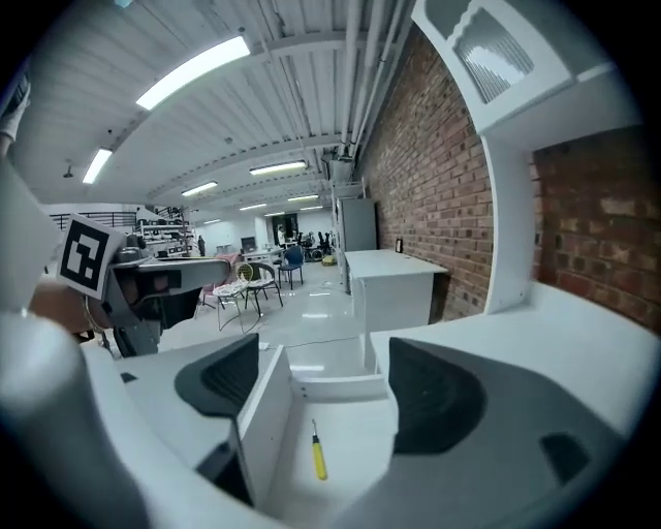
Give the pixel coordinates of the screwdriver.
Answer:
(318, 454)

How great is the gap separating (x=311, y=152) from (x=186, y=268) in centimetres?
383.7

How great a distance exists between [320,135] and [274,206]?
7.801ft

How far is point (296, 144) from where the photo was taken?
2.524 metres

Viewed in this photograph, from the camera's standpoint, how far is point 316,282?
130.06 inches

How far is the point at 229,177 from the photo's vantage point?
11.344ft

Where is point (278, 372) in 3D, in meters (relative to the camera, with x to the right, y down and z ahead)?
(-0.105, 0.253, 0.314)

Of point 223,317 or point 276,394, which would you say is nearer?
point 276,394

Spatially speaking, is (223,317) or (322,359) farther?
(223,317)

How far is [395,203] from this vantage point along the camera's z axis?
1653mm

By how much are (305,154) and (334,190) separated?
1201 millimetres

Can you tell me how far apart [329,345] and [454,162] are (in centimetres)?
171.1

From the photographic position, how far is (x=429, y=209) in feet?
3.388

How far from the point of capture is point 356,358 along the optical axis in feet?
3.956

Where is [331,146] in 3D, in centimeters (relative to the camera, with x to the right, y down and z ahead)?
(14.8, -226.7, 259.5)

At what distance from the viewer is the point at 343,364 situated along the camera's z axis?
1.155 m

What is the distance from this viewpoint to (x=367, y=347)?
3.361 ft

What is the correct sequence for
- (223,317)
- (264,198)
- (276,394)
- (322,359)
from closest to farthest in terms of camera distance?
(276,394)
(322,359)
(223,317)
(264,198)
